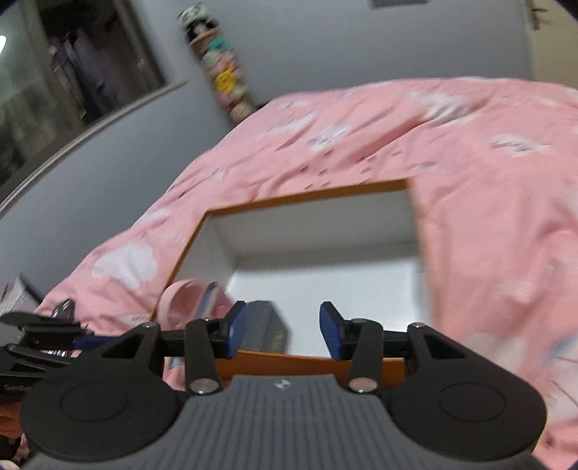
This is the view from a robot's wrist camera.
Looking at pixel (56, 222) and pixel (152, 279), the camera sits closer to pixel (152, 279).
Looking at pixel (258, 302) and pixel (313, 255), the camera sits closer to pixel (258, 302).
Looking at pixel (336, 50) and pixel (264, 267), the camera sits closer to pixel (264, 267).
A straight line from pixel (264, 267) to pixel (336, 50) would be 189 cm long.
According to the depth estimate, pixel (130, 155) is 144 cm from the camera.
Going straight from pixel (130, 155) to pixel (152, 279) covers 145 cm.
